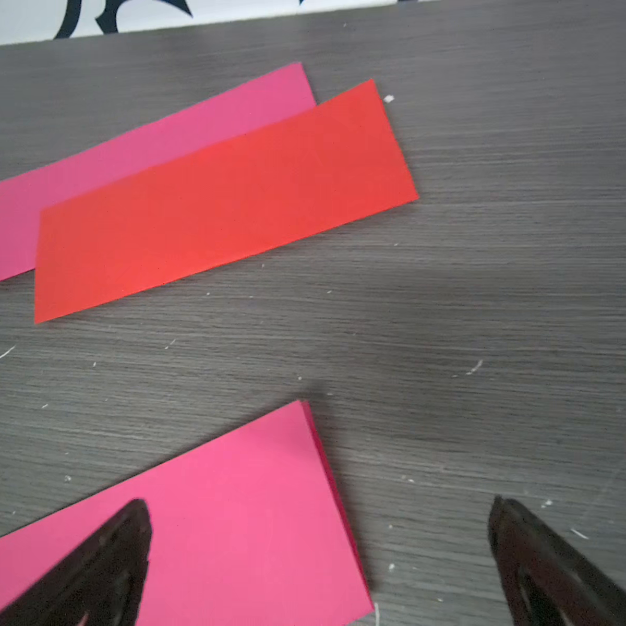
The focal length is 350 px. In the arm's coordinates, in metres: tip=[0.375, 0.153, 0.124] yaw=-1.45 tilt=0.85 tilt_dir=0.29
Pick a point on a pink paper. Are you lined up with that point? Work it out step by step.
Pink paper: pixel (252, 549)
Going straight down, the gripper lands at: (371, 489)
Error right in the picture ≈ -0.068 m
Error up in the picture ≈ -0.030 m
Picture right, in the arm's axes = (cos(yaw), sin(yaw)) = (cos(-1.45), sin(-1.45)) = (0.121, -0.993)
Picture up, in the arm's axes = (-sin(yaw), cos(yaw)) = (0.993, 0.121)
Move = error right × picture right + error up × picture up = -0.068 × (0.121, -0.993) + (-0.030) × (0.993, 0.121) = (-0.038, 0.064) m
Target = tip + move = (0.375, 0.153) + (-0.038, 0.064) = (0.337, 0.217) m
Distance to move = √((-0.038)² + 0.064²) = 0.074 m
Lined up (within 0.02 m)? 0.074 ≥ 0.02, so no
